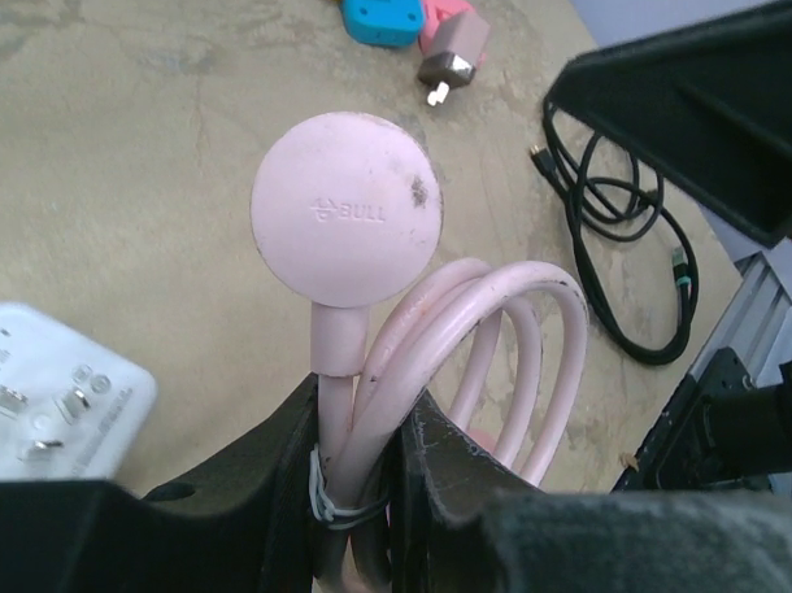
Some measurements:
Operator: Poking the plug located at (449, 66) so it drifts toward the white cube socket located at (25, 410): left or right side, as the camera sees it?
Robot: Right.
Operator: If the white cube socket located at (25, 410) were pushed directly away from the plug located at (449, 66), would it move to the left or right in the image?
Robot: Left.
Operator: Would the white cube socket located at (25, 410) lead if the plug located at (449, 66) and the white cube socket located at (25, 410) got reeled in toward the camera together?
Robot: Yes.
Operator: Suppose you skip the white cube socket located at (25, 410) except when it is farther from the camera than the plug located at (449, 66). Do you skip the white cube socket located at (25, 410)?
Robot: Yes.
